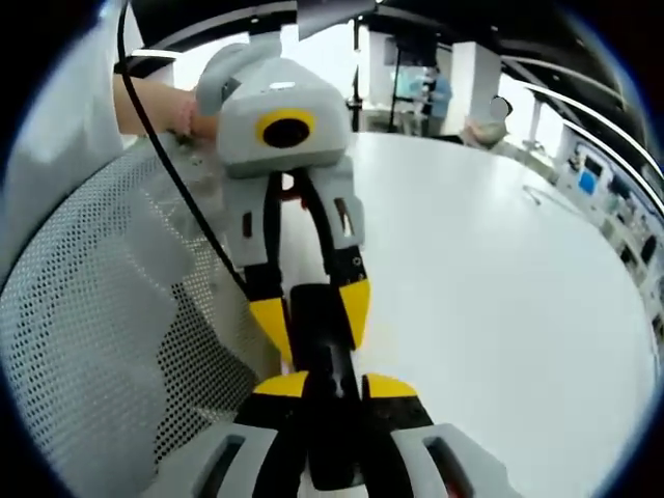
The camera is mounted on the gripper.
Estimate the distance between the camera and the surface at x=325, y=83. (in centimeters) -> 7.3
Compute the depth difference, the surface at x=450, y=299 minus the surface at x=352, y=274. (in centimeters) -> 4.0
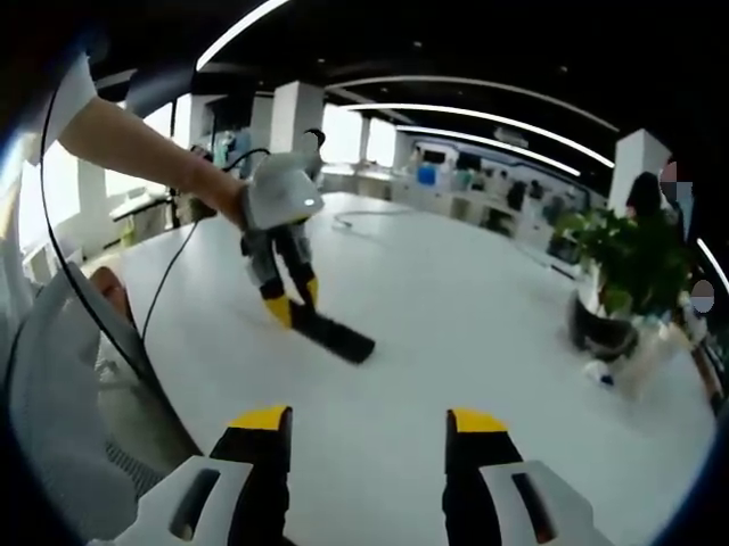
Estimate the distance between the camera and the surface at x=308, y=91. (in centimeters) -> 258.5
Compute the depth difference, the surface at x=478, y=342 minus the surface at x=292, y=491. (in centimeters) -> 17.9
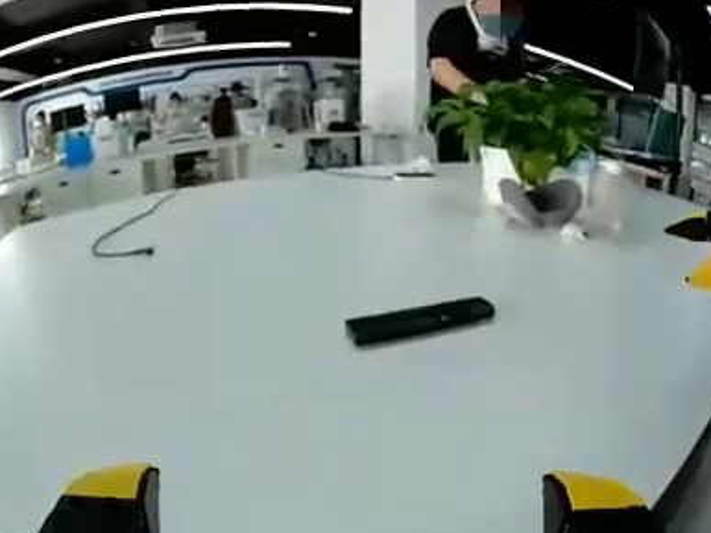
Estimate the distance between the camera and the surface at x=484, y=227. (in centimeters) -> 65.6
Compute the depth difference, the surface at x=165, y=163 minus the surface at x=534, y=106. (in centimeters) -> 212.9
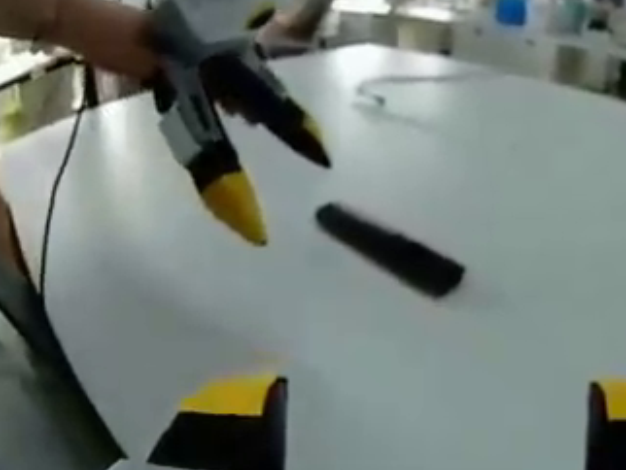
Estimate the distance between the camera and the surface at x=576, y=278. (in centimeters) -> 29.3
Compute the depth difference, the surface at x=551, y=65 minus the surface at x=475, y=463. (in centimeters) -> 187.0
